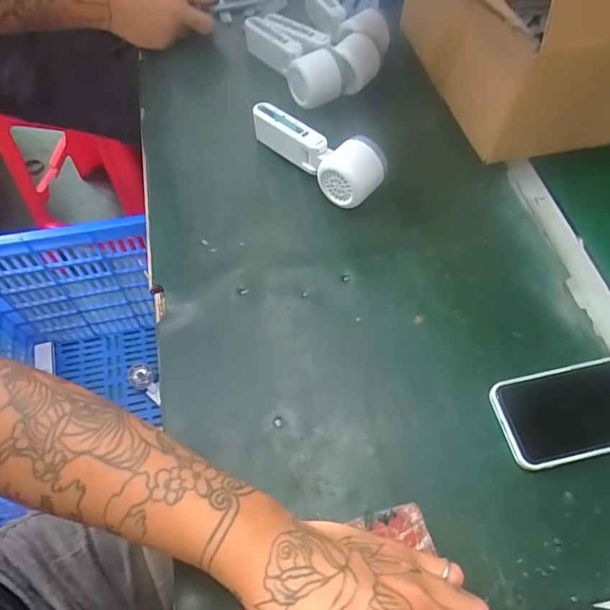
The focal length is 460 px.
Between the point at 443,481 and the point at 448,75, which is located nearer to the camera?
the point at 443,481

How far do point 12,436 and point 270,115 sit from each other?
1.342 ft

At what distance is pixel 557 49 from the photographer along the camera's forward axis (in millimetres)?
421

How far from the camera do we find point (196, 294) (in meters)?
0.447

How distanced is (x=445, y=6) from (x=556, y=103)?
0.547ft

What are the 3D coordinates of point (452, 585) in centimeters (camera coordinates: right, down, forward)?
(8.8, 16.7, 27.6)

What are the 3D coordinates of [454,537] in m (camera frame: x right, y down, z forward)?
(0.114, 0.176, 0.351)

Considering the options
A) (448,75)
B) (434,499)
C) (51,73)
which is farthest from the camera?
(51,73)

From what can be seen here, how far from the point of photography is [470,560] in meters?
0.344

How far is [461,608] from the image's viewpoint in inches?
10.39

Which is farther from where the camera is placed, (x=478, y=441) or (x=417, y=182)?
(x=417, y=182)

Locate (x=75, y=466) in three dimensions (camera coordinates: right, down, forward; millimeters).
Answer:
(-139, 98, 281)

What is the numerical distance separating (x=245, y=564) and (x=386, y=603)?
0.078 metres

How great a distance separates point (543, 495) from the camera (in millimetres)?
369

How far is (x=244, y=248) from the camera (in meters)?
0.473

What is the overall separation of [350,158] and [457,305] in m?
0.190

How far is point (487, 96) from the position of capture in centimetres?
48.9

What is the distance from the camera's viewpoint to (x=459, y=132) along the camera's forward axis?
54.1cm

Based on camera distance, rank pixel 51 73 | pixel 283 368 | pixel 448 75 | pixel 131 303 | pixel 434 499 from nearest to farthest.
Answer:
pixel 434 499 → pixel 283 368 → pixel 448 75 → pixel 51 73 → pixel 131 303

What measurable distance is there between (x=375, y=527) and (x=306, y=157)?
1.214ft

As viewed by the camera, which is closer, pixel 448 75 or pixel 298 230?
pixel 298 230

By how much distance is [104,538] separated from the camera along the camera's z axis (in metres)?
0.470

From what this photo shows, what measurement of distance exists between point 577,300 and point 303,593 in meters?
0.372
